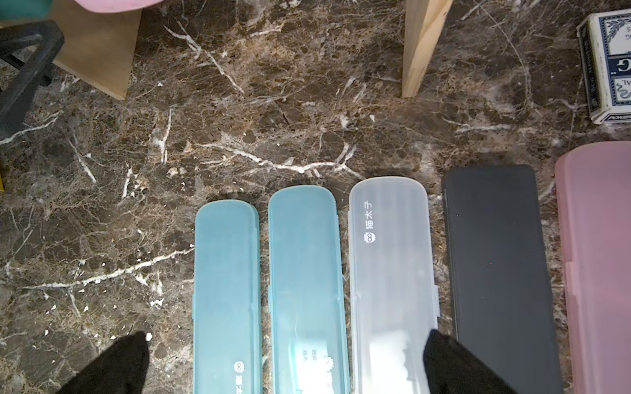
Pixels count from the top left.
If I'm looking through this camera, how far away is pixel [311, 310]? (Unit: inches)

The camera sees pixel [311, 310] at a depth of 11.8 in.

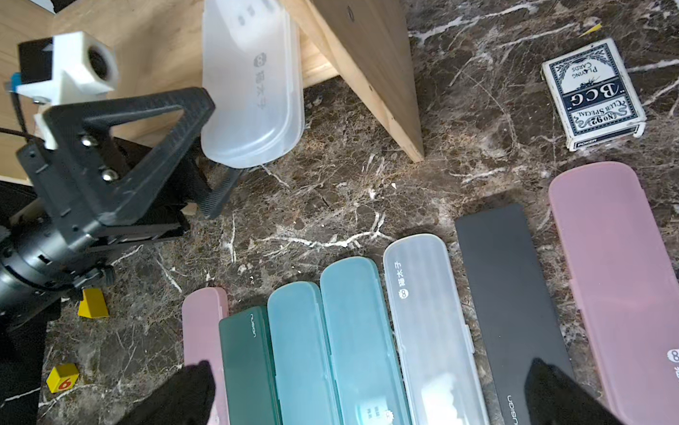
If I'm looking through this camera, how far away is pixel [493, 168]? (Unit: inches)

The camera sees pixel [493, 168] at a depth of 14.1 in.

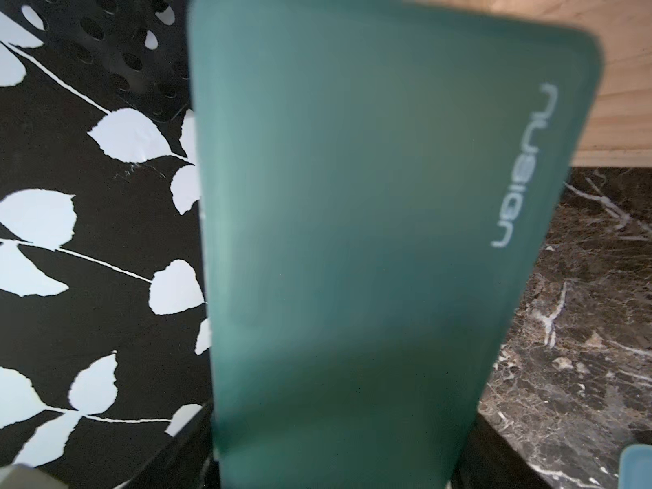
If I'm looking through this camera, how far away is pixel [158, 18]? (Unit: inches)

The camera sees pixel [158, 18] at a depth of 12.8 in.

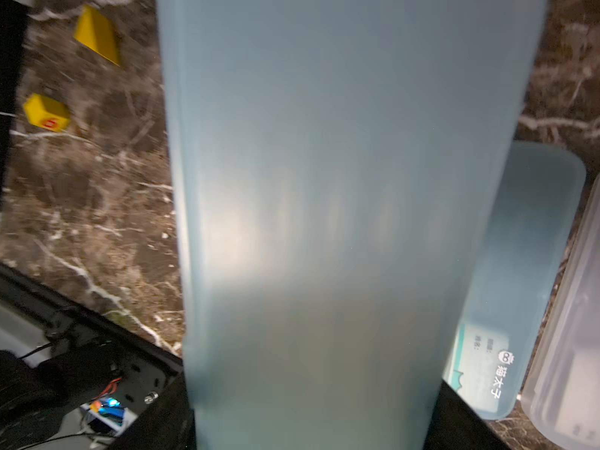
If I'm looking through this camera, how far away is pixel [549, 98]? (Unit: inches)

The camera sees pixel [549, 98] at a depth of 8.3 in.

